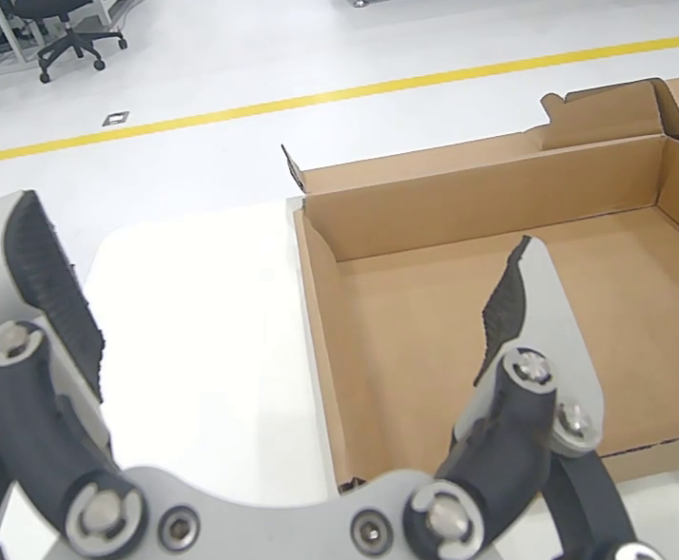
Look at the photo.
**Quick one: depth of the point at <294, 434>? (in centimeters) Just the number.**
32.1

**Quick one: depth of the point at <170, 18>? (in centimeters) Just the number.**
297.2

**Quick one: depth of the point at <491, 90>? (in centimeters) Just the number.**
193.4

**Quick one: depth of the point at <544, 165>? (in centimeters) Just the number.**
39.2

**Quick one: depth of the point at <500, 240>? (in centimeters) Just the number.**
41.4

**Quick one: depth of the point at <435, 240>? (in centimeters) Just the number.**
41.3

